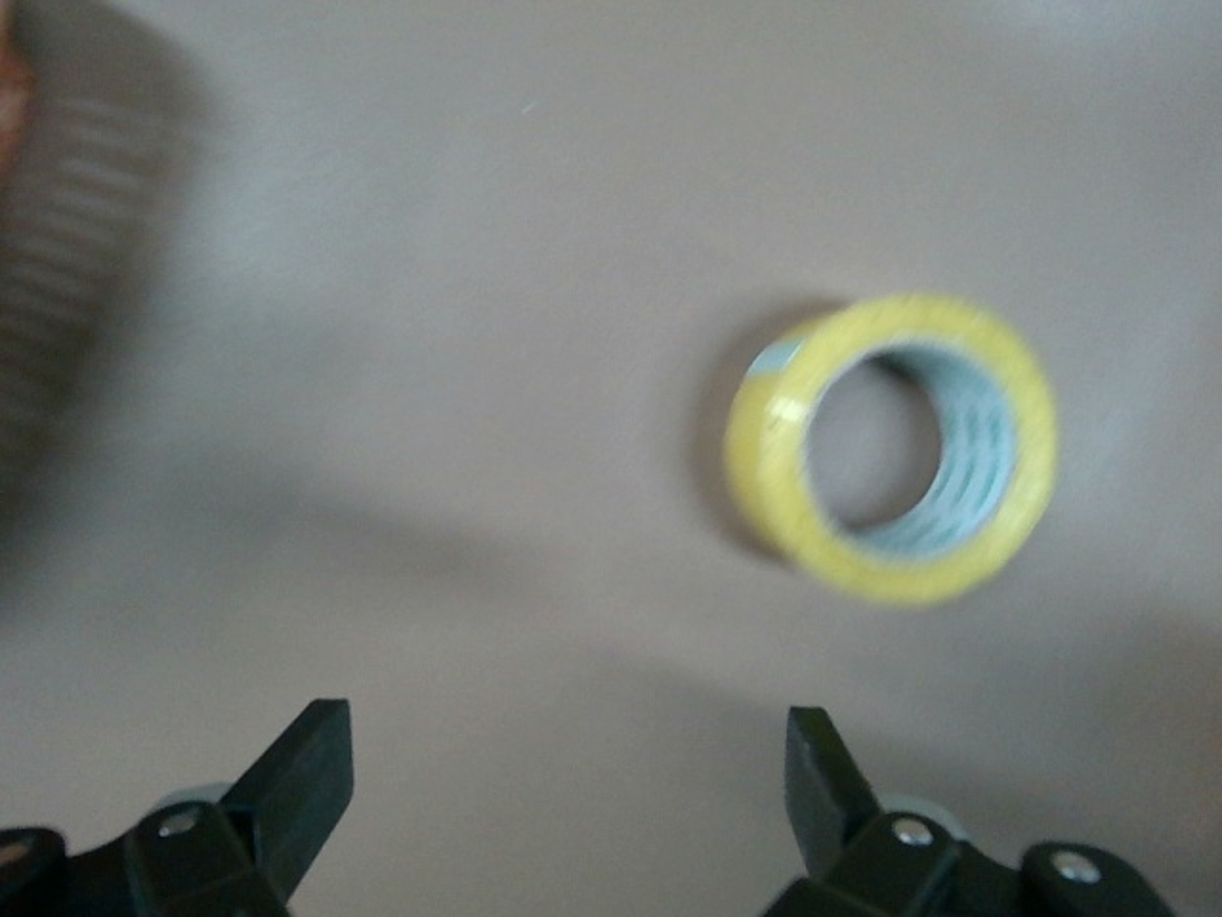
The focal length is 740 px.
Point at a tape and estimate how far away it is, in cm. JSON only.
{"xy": [978, 373], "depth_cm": 26.9}
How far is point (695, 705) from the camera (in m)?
0.310
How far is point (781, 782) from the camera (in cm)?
31.8
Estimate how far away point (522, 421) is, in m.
0.293
